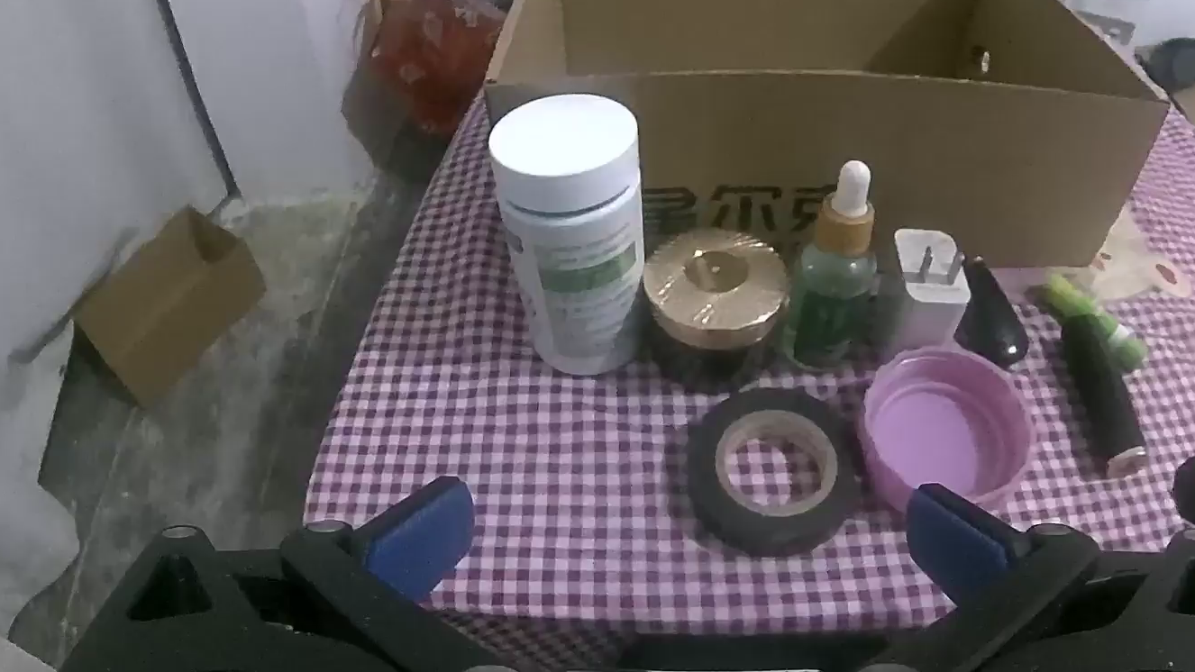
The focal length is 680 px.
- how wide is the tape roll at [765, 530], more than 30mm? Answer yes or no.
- yes
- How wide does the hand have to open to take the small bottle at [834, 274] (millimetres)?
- 29mm
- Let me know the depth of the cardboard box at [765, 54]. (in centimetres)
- 44.1cm
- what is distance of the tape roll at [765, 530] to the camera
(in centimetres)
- 22.3cm
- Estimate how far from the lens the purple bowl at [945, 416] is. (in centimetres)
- 26.5cm
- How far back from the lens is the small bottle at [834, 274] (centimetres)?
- 24.3cm
